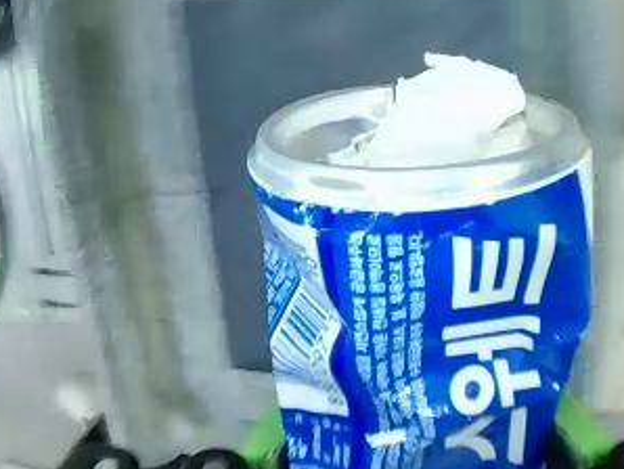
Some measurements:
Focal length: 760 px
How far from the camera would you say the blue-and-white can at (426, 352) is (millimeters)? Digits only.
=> 103
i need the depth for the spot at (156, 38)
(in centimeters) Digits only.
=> 35.4
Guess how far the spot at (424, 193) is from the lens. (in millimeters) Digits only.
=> 95
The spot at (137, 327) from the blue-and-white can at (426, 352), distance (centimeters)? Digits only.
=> 29.3
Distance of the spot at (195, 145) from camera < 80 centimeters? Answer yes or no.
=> Yes.
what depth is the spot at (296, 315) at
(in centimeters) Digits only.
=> 10.6
